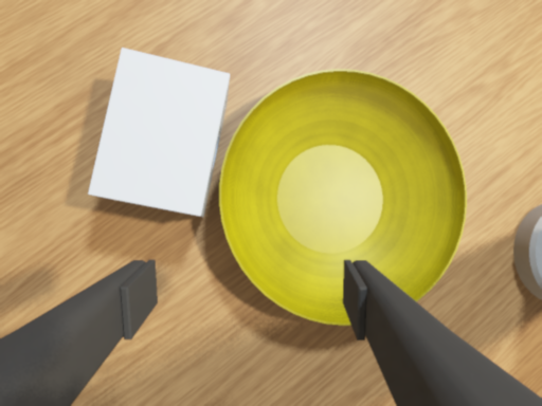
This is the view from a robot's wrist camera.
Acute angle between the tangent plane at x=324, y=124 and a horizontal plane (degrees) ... 31
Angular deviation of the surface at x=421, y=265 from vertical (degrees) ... 40
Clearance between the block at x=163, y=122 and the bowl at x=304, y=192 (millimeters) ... 6
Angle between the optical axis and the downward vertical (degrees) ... 9
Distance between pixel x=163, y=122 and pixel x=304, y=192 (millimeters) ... 121
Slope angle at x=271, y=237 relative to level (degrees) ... 31
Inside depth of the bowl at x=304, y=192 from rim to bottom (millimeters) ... 41
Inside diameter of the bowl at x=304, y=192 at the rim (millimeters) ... 173
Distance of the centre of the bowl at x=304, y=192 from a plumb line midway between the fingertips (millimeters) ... 88
